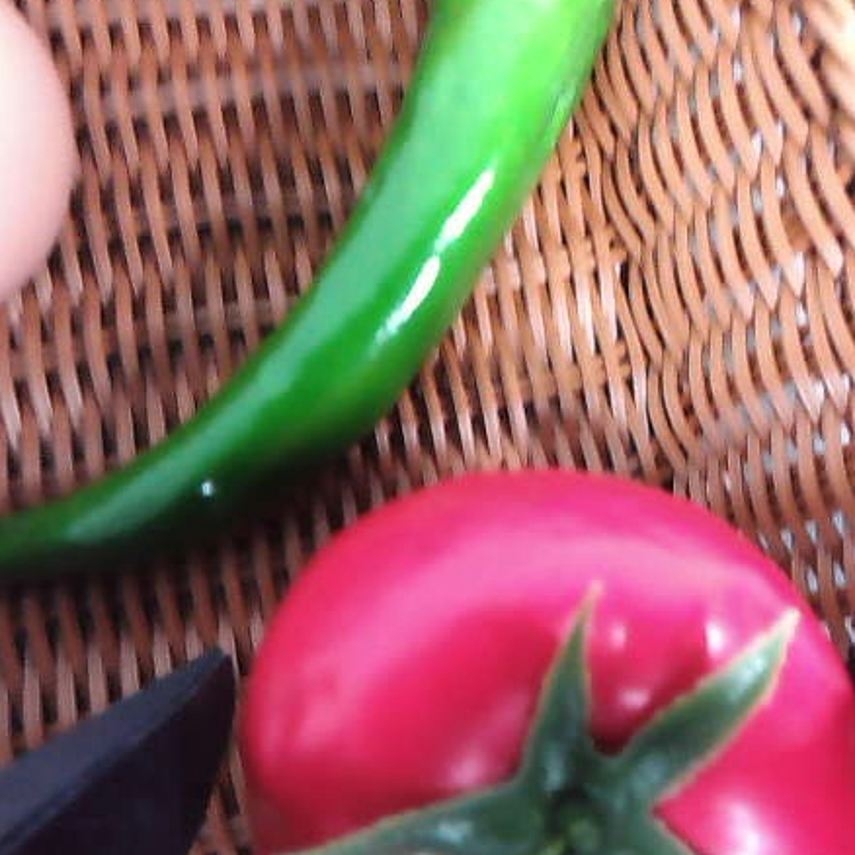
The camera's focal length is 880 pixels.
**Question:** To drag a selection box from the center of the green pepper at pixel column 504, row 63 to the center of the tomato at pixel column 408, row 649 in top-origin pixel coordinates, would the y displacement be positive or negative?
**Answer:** positive

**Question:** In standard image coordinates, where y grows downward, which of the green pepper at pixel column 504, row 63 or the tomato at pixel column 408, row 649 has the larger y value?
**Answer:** the tomato

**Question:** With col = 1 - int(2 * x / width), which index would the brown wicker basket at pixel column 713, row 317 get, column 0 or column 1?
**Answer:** column 0

